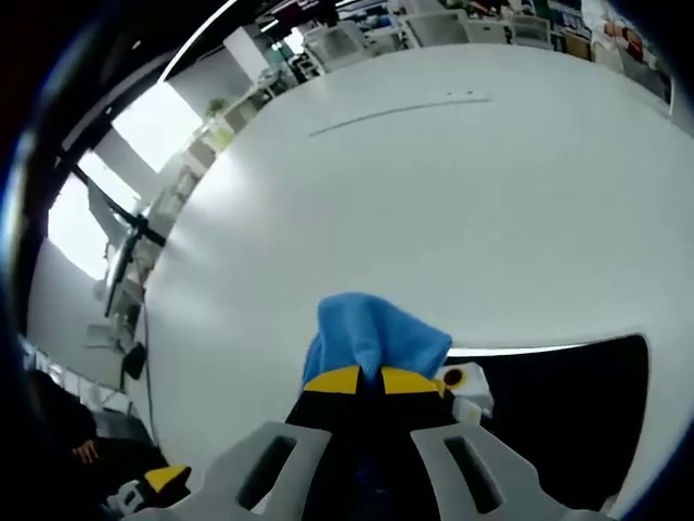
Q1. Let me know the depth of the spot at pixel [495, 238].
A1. It's roughly 14.3cm from the lens.

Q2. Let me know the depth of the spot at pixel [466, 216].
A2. It's roughly 16.0cm from the lens.

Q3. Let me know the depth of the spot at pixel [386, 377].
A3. It's roughly 9.5cm from the lens.

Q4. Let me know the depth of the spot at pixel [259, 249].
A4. It's roughly 23.9cm from the lens.

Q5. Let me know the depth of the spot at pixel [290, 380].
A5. It's roughly 15.2cm from the lens.

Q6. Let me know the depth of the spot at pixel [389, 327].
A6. It's roughly 12.1cm from the lens.

